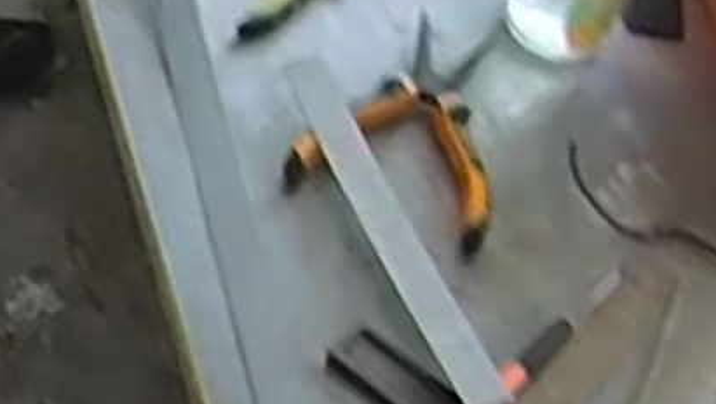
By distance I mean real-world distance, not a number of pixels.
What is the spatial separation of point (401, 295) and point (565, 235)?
0.347ft

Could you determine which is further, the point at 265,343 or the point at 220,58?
the point at 220,58

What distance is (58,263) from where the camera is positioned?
1.562m

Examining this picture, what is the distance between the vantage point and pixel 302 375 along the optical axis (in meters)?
0.691

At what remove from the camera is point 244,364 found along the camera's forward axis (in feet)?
2.261

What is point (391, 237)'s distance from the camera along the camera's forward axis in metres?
0.740

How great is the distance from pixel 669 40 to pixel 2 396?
0.873m

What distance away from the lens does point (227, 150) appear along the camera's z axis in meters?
0.760

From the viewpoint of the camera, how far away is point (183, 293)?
27.93 inches

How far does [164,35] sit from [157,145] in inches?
3.10

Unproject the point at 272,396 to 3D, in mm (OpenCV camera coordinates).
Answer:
(-43, 97, 681)

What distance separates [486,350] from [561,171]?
0.439 ft

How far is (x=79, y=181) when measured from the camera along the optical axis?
1620mm

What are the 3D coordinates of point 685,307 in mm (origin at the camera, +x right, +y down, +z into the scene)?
(173, 56, 748)

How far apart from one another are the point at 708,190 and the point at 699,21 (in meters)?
0.125

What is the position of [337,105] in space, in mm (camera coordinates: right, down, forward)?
(-12, -55, 777)

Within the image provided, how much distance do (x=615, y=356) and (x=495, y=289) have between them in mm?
69

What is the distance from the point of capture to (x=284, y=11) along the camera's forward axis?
82.0 cm

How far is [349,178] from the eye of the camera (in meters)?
0.757
